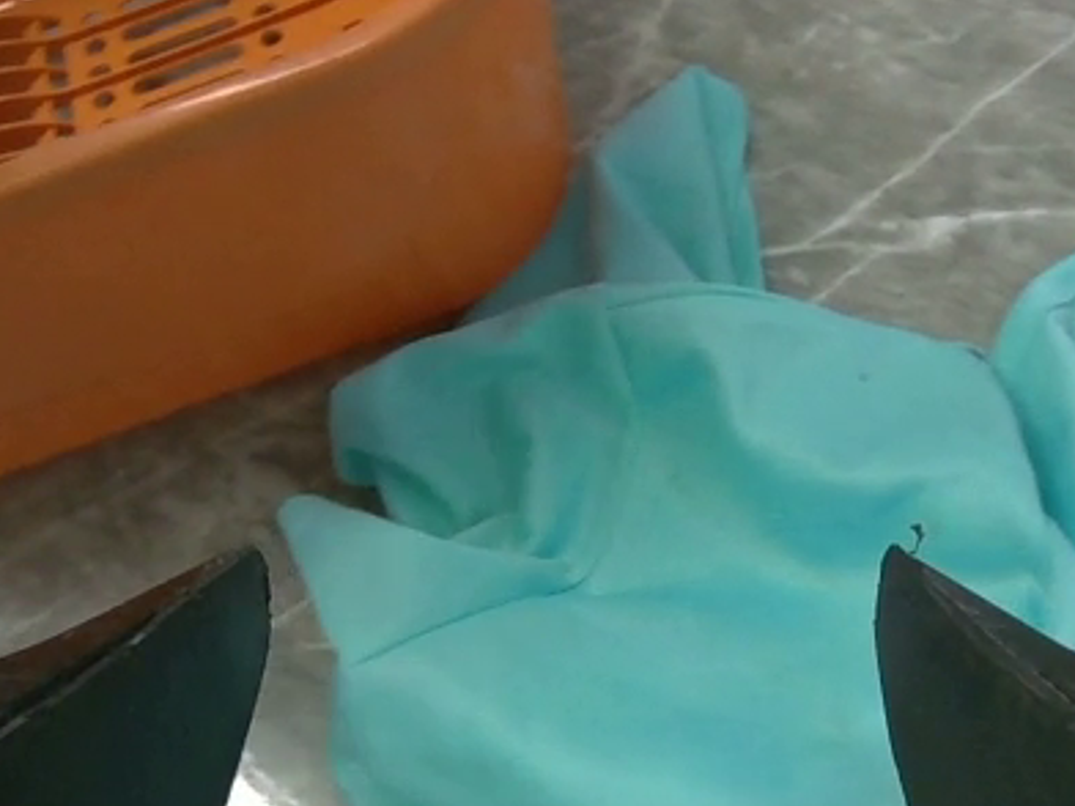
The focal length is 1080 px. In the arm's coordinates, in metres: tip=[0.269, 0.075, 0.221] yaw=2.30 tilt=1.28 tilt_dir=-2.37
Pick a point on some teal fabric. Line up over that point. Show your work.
Teal fabric: at (612, 738)
Spot straight below the gripper: (673, 741)
Offset right in the picture: about -0.016 m
Offset up in the picture: about 0.001 m
Picture right, in the arm's axes = (cos(yaw), sin(yaw)) = (cos(2.30), sin(2.30)) = (-0.666, 0.746)
Picture up, in the arm's axes = (-sin(yaw), cos(yaw)) = (-0.746, -0.666)
Move = offset right * picture right + offset up * picture up = -0.016 * (-0.666, 0.746) + 0.001 * (-0.746, -0.666) = (0.010, -0.013) m
Target = tip + move = (0.269, 0.075) + (0.010, -0.013) = (0.279, 0.062) m
Length of the move = sqrt(0.010^2 + (-0.013)^2) = 0.016 m
Lined up to begin with (within 0.02 m)? 0.016 < 0.02, so yes
